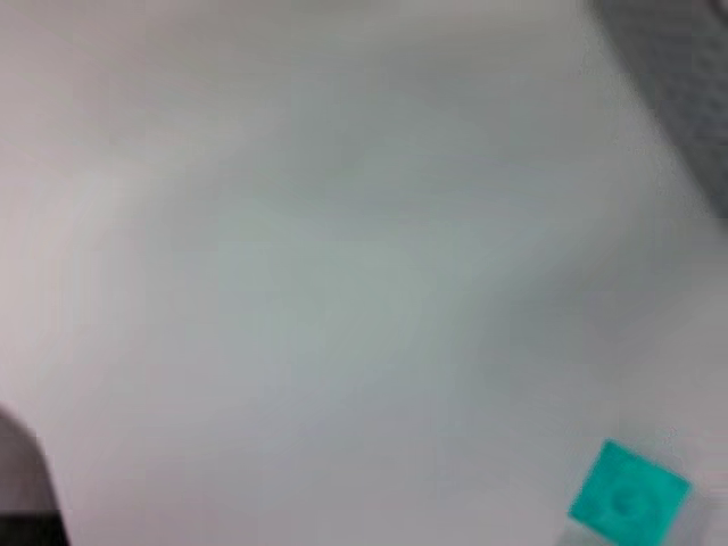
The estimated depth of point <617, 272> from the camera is 11.2 in.
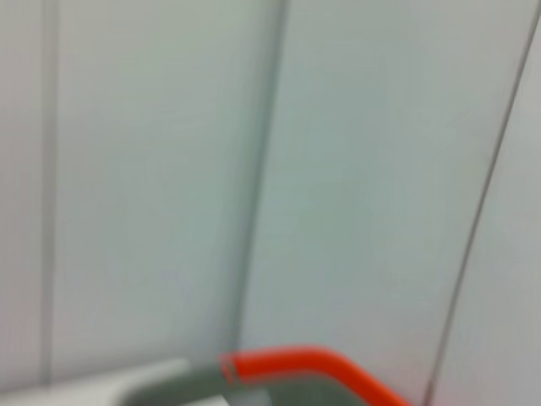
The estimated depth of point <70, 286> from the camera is 27.5 in.
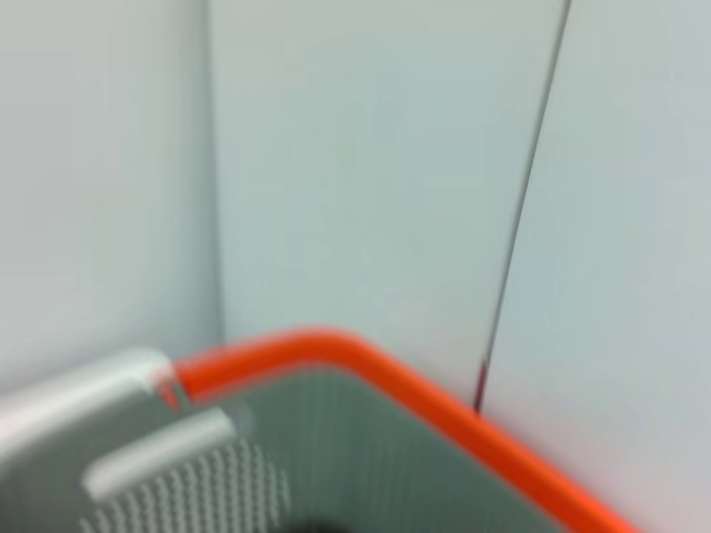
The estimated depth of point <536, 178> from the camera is 14.1 in.
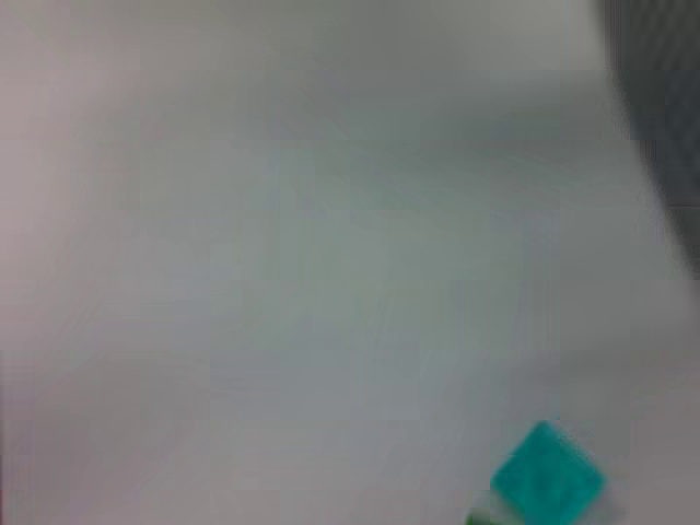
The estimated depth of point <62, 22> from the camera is 13.3 in.
